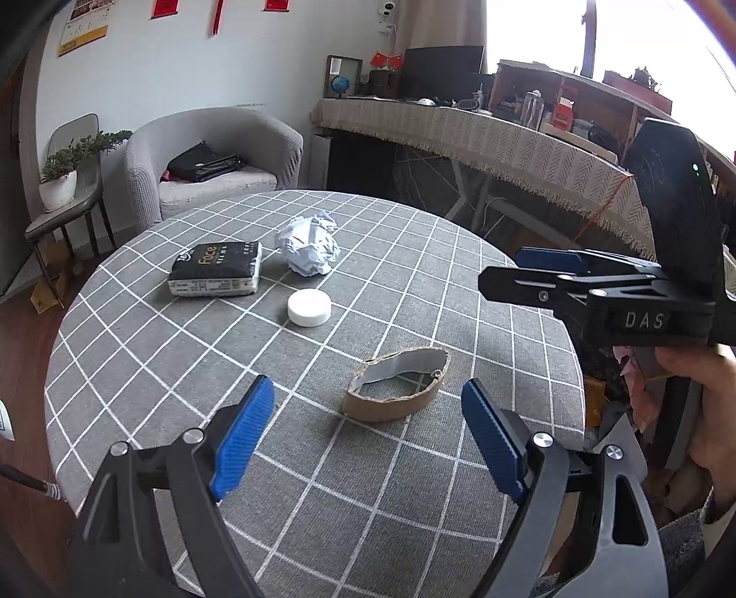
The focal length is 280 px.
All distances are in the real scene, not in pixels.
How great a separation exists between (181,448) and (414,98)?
1813 mm

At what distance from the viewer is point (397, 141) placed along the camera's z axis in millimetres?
1010

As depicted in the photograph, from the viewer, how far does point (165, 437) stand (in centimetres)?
11.0

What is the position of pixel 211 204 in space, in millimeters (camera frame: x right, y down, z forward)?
(-216, -140, 337)

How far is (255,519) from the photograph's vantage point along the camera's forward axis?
0.091 m

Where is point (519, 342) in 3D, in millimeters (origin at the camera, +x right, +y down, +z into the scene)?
(123, 30, 201)

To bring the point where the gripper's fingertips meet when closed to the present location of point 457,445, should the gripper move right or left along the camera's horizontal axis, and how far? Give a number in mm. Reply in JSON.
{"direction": "right", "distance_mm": 50}

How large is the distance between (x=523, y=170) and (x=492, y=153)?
11.7 centimetres

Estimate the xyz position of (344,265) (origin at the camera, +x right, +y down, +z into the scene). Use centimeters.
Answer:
(-1.9, -3.6, 25.5)

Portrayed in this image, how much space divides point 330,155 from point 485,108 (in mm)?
851

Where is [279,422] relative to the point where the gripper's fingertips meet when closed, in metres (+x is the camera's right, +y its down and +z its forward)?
(-0.044, 0.026, 0.003)

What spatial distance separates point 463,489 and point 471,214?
4.109 ft

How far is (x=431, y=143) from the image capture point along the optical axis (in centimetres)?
87.7

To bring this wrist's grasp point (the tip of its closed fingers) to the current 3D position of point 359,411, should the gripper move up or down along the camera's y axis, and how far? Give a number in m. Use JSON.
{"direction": "down", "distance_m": 0.019}

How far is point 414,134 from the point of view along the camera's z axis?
36.39 inches

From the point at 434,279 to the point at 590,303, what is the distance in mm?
181

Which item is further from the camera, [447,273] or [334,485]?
[447,273]

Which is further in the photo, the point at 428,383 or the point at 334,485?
the point at 428,383

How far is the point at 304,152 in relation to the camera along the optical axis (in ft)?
5.020

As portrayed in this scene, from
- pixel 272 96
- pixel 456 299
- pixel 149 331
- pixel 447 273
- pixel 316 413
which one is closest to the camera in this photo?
pixel 316 413

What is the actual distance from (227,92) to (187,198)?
805mm

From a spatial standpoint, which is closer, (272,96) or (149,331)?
(149,331)

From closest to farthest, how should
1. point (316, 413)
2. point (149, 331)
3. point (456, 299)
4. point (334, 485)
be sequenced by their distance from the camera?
point (334, 485) < point (316, 413) < point (149, 331) < point (456, 299)

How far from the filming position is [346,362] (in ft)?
0.559

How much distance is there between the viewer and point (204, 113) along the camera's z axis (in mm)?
1001

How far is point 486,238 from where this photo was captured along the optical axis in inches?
44.43

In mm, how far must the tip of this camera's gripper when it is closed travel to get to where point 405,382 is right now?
43
